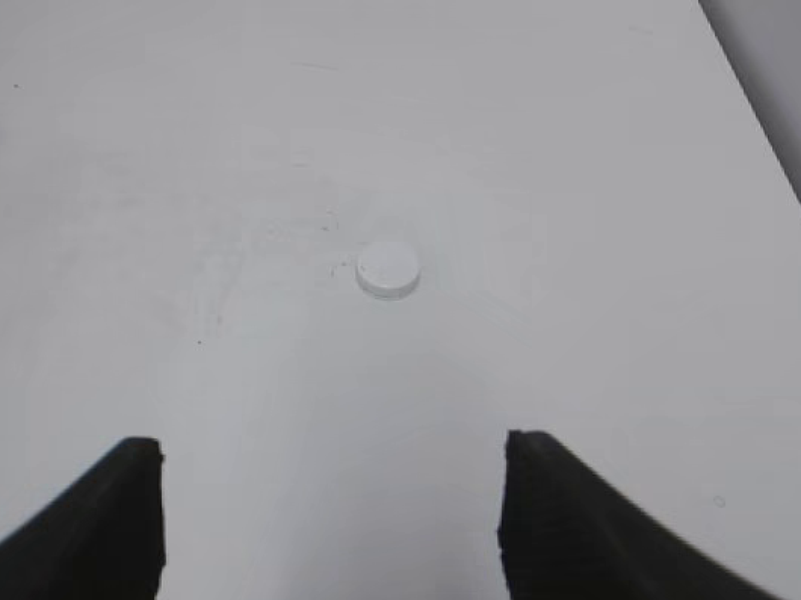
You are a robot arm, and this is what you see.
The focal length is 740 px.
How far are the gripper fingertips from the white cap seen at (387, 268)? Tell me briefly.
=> 332 mm, roughly.
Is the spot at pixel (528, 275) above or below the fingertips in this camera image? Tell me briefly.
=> The spot at pixel (528, 275) appears above the fingertips in the camera image.
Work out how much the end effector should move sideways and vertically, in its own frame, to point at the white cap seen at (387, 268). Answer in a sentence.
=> It's 38 mm right and 74 mm down in the gripper's frame.
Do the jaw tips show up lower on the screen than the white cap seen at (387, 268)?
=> Yes.
